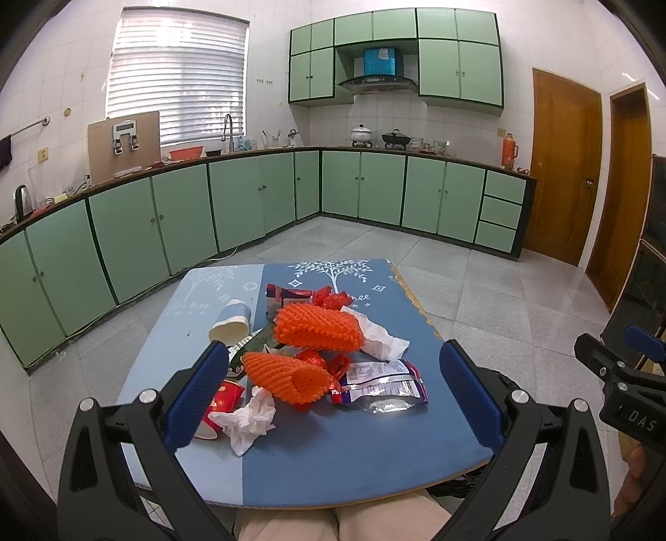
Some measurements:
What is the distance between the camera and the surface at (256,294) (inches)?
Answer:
22 in
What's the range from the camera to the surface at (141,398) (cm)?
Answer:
6 cm
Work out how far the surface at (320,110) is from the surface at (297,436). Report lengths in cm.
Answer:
346 cm
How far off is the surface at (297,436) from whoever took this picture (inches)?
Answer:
10 in
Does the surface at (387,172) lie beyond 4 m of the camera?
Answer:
No
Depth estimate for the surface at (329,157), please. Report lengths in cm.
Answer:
251 cm
